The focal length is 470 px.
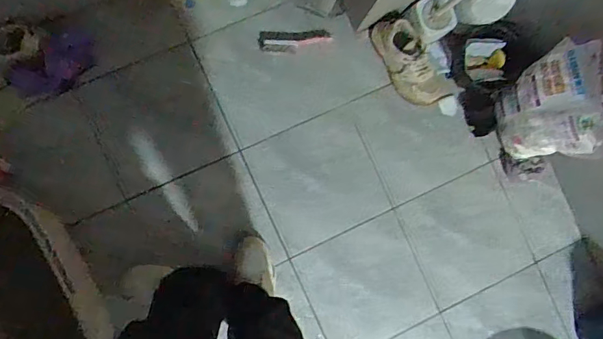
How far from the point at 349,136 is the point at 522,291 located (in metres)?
0.614

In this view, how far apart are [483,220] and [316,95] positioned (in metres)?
0.561

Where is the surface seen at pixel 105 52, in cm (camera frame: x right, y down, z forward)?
(-47.5, -28.3, 114.2)

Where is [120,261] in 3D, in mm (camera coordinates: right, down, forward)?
(-419, 213, 1091)

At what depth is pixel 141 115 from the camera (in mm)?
1170

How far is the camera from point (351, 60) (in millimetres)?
1207

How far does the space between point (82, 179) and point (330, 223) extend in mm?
620

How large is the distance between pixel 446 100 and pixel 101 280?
0.949m

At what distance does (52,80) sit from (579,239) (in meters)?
1.384

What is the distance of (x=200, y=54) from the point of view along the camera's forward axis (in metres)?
1.179

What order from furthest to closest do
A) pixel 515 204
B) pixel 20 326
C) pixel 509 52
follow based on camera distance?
pixel 515 204 > pixel 509 52 > pixel 20 326

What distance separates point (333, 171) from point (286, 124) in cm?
17.6

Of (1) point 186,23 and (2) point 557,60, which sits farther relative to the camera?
(1) point 186,23

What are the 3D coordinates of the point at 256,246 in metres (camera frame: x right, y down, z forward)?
(-0.105, 0.181, 1.108)

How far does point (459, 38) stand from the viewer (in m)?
1.184

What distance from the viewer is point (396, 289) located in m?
1.222

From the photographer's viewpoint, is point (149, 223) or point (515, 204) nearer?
point (149, 223)

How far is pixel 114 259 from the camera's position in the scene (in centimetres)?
109.1

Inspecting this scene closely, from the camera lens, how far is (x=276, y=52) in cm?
118.2

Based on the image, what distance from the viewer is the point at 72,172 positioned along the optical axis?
1123 millimetres

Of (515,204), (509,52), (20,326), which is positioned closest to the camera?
(20,326)

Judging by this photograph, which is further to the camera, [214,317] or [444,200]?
[444,200]

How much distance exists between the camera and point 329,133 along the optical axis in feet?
4.033
